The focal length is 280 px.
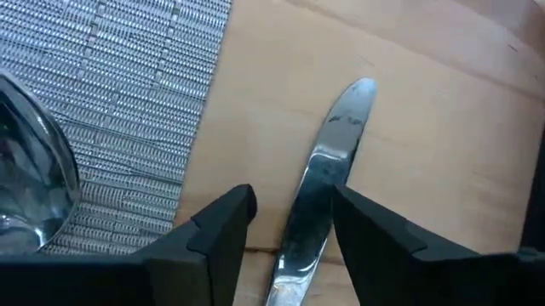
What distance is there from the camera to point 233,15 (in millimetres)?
104

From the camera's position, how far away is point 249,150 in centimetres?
10.6

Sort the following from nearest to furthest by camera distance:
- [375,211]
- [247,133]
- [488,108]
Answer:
[375,211] < [247,133] < [488,108]

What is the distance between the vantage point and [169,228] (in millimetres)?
100

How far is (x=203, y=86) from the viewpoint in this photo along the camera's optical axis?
0.101 meters

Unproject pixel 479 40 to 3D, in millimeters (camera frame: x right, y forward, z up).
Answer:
(97, 128, 54)

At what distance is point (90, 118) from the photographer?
3.70 inches

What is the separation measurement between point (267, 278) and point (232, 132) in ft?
0.195

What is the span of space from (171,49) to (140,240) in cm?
6.9

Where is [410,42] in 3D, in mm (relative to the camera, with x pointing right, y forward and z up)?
(61, 120, 49)

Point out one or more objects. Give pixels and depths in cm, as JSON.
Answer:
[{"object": "knife", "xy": [328, 184], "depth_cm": 11.3}]

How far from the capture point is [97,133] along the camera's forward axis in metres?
0.094

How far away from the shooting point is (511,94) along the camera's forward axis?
0.436ft

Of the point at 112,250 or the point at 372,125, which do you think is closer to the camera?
the point at 112,250

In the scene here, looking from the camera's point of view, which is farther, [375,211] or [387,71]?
[387,71]

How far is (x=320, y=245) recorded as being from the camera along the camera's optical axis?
113mm

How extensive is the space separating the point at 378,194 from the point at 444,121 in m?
0.046

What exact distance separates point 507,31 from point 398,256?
0.450 feet
